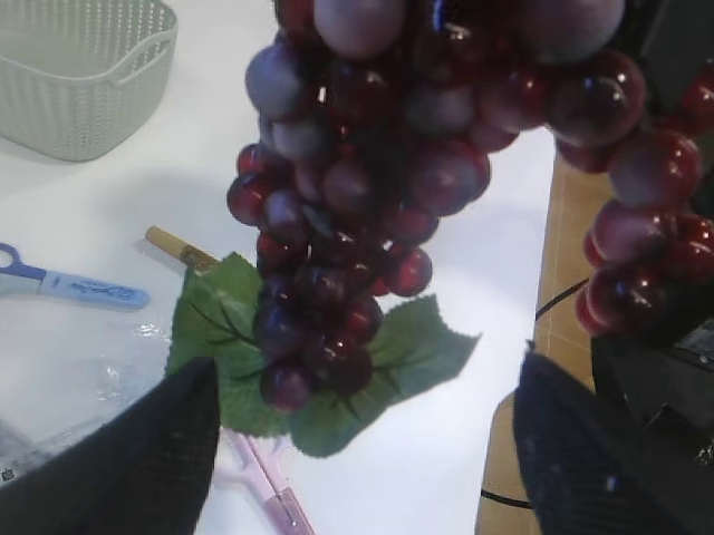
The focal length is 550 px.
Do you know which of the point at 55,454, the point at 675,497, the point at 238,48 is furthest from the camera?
the point at 238,48

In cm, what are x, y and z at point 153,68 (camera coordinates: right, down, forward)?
(-16.6, -14.7, 45.0)

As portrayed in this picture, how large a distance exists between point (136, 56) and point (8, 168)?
135mm

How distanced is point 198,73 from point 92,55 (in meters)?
0.10

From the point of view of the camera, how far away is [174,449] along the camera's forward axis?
3.72 inches

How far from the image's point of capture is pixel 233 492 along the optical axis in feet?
1.08

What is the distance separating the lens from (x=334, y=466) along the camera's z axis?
35.6cm

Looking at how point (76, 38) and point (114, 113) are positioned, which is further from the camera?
point (76, 38)

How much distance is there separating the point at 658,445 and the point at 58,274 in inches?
15.18

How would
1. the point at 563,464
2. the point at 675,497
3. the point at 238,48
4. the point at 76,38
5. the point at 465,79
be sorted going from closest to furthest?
the point at 675,497 → the point at 563,464 → the point at 465,79 → the point at 76,38 → the point at 238,48

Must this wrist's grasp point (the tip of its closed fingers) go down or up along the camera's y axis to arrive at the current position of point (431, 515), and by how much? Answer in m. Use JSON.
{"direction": "down", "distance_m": 0.140}

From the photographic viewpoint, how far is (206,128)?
527mm

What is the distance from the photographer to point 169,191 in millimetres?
464

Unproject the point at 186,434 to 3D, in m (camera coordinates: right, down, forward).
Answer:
(-0.031, 0.034, 0.100)

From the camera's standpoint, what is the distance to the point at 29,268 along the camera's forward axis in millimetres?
375

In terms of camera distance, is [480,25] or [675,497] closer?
[675,497]

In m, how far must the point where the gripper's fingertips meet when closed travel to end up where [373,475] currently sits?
0.27

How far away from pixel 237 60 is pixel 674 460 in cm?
61.4

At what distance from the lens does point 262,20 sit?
0.68 m

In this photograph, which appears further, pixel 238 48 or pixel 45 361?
pixel 238 48

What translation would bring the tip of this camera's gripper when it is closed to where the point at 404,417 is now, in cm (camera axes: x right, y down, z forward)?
(3.1, 8.9, 27.3)

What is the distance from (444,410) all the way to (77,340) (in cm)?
25.8

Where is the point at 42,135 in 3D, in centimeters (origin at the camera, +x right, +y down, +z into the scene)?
(-24.0, -8.7, 42.3)

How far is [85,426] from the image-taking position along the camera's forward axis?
322 mm

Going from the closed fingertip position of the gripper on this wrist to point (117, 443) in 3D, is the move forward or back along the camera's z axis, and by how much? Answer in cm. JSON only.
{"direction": "back", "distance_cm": 3.7}

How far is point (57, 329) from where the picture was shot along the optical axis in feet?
1.18

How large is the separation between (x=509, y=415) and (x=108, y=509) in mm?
393
